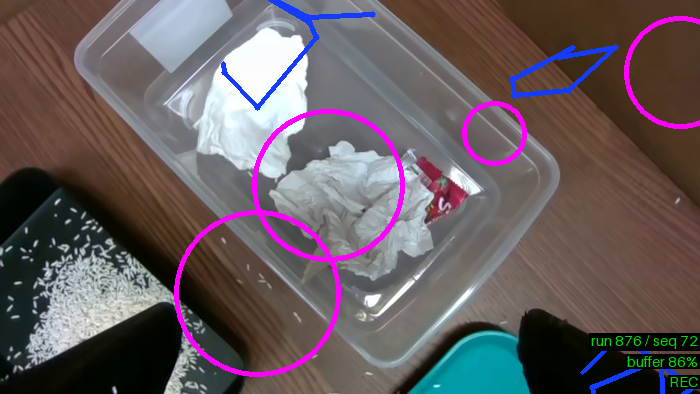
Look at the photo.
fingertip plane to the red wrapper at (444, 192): 201 millimeters
